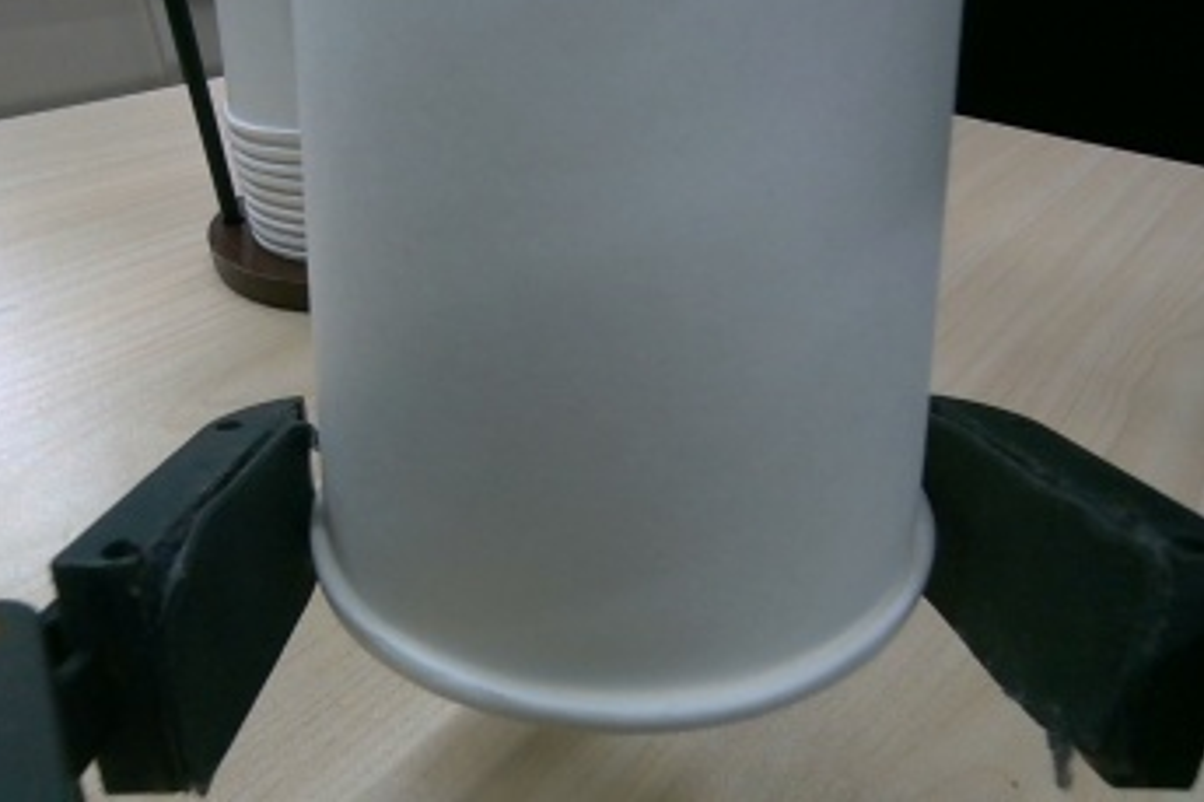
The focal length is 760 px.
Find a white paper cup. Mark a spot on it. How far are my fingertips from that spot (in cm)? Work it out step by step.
Where the fingertips would meet: pixel (618, 432), depth ≈ 11.4 cm
White paper cup: pixel (628, 145), depth ≈ 5.4 cm
Ahead = object depth - fingertip depth = 5.4 - 11.4 = -6.0 cm
Right of the fingertips ≈ -0.4 cm
Down from the fingertips ≈ -2.4 cm
Distance = sqrt(ahead^2 + right^2 + down^2) = sqrt((-6.0)^2 + (-0.4)^2 + (-2.4)^2) = 6.5 cm
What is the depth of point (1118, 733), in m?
0.066
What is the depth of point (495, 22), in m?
0.053
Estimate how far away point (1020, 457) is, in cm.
7.8
